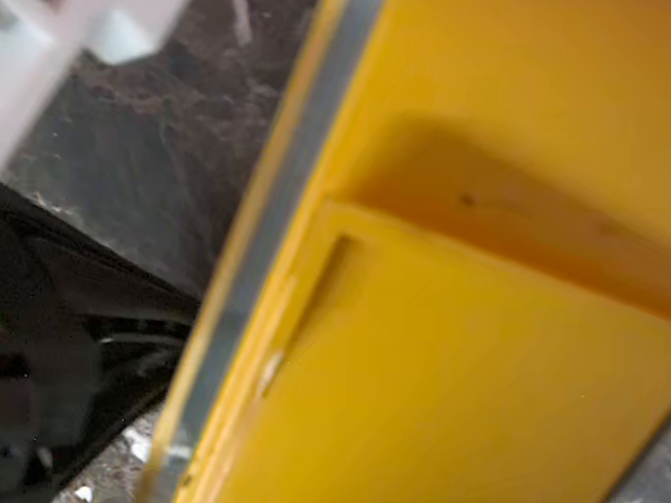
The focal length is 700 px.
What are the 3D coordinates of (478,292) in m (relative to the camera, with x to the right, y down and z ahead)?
(0.013, 0.004, 0.072)

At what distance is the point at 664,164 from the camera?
0.232 ft

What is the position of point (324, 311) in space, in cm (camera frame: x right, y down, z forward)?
(-0.2, 0.6, 7.0)

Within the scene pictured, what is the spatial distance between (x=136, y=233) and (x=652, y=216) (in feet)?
0.564

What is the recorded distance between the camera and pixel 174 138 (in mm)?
208

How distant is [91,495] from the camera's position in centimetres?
23.6

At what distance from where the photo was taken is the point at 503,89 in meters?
0.067

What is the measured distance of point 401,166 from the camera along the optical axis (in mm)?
69

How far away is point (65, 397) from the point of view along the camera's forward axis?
0.366 ft

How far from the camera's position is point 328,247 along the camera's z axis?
6.8 cm

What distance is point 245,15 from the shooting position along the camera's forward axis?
194 mm

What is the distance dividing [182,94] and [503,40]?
154mm

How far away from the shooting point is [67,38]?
10.9cm

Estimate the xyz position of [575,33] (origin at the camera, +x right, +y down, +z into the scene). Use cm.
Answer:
(1.9, -1.7, 6.7)
